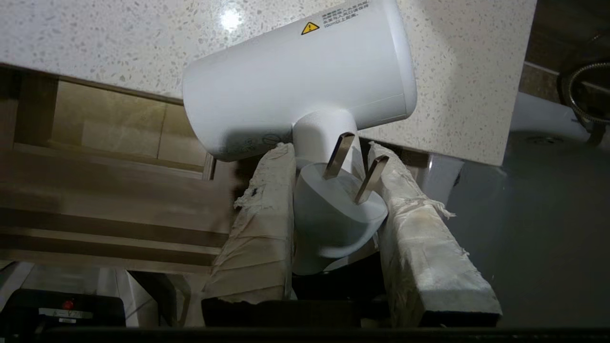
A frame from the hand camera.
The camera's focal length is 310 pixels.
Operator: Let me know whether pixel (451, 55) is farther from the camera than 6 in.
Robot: yep
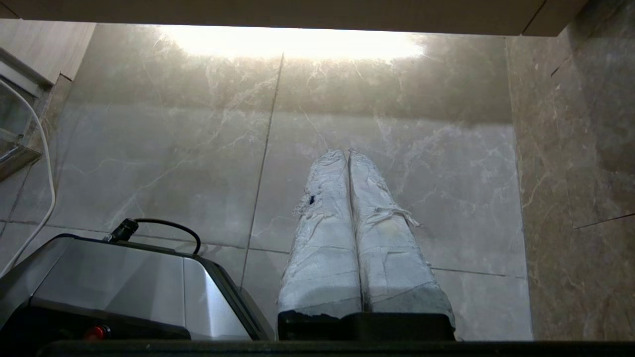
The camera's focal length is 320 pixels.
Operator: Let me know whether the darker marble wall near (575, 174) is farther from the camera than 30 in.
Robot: nope
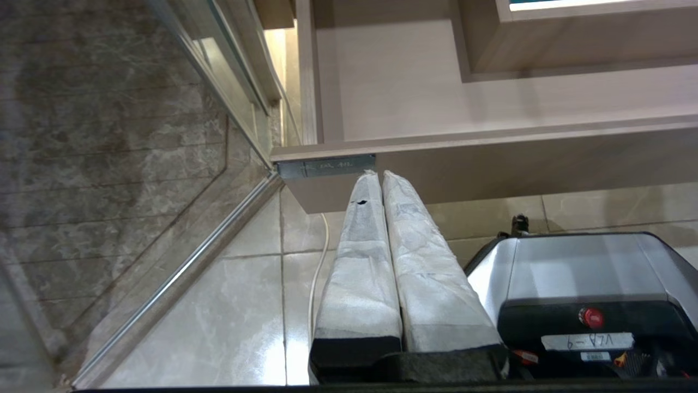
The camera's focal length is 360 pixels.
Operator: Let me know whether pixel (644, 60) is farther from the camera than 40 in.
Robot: nope
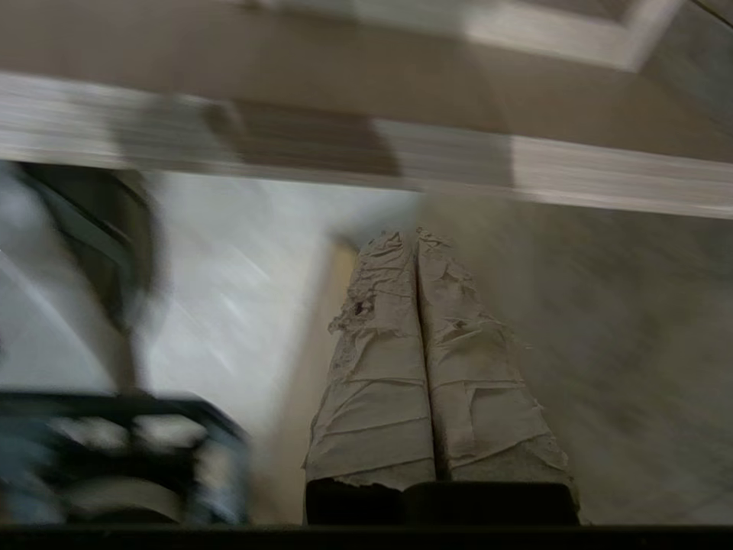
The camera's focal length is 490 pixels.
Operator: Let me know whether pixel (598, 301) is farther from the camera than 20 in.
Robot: nope
